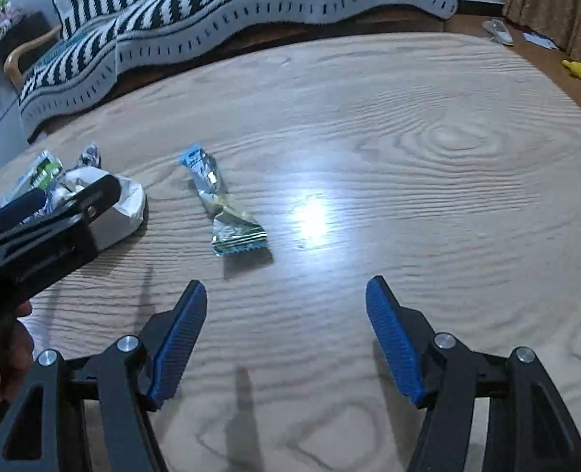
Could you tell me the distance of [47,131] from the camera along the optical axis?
787 mm

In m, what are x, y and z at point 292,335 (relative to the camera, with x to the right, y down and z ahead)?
(0.001, 0.053, 0.150)

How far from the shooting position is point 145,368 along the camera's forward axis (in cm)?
7.2

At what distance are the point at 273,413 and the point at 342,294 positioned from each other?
7.3 cm

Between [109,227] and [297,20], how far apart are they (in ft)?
2.51

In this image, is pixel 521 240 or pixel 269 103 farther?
pixel 269 103

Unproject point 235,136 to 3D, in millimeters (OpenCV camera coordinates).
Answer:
(-47, -85, 239)

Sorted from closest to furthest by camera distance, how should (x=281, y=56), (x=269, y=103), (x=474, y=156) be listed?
(x=474, y=156), (x=269, y=103), (x=281, y=56)

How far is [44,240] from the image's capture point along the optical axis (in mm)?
96

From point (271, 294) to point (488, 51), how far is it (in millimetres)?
370

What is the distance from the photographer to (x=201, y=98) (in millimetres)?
287

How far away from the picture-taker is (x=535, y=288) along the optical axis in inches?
5.00

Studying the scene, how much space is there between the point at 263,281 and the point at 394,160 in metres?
0.12

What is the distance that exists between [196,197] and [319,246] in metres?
0.10

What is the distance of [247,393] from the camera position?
13.8cm

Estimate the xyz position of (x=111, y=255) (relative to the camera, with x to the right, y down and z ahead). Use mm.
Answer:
(-142, 18, 203)

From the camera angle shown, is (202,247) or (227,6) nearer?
(202,247)

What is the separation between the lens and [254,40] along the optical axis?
2.284ft

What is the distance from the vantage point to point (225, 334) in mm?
157

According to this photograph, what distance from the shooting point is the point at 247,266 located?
0.17m

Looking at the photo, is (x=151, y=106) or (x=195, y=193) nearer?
(x=195, y=193)

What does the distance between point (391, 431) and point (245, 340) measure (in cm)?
9.1

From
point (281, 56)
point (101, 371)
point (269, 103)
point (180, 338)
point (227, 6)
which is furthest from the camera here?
point (227, 6)
